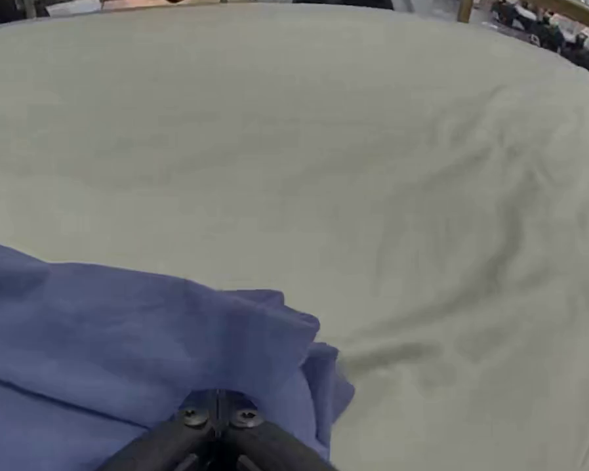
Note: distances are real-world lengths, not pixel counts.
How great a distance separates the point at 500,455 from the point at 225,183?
0.203 metres

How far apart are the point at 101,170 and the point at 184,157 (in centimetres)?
5.7

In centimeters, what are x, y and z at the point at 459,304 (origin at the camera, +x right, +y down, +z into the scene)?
(8.4, 3.4, 17.6)

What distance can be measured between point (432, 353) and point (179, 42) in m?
0.475

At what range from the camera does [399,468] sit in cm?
12.5

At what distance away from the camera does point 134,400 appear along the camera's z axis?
0.381 feet

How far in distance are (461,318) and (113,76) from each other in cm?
38.8

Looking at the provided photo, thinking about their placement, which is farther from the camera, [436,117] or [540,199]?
[436,117]

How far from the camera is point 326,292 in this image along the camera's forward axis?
0.173 metres

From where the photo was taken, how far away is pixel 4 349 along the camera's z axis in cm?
11.4

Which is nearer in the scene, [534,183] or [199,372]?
[199,372]

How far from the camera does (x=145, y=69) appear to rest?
14.22 inches

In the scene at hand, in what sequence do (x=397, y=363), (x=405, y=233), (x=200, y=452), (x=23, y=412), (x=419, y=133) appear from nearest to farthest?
(x=200, y=452), (x=23, y=412), (x=397, y=363), (x=405, y=233), (x=419, y=133)

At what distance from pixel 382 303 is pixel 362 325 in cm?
1.6

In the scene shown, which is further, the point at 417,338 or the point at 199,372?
the point at 417,338

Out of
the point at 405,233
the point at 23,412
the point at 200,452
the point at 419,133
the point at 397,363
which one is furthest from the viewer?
the point at 419,133

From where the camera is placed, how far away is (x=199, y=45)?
0.431m

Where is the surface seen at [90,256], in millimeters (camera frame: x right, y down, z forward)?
(-103, 11, 170)

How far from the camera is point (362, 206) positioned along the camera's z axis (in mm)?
216

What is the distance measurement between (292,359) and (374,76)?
0.343 metres

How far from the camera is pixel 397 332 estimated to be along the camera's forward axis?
0.163 m

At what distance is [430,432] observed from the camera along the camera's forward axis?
0.443 ft

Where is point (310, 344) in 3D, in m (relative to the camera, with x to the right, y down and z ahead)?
(0.006, 0.037, 0.125)
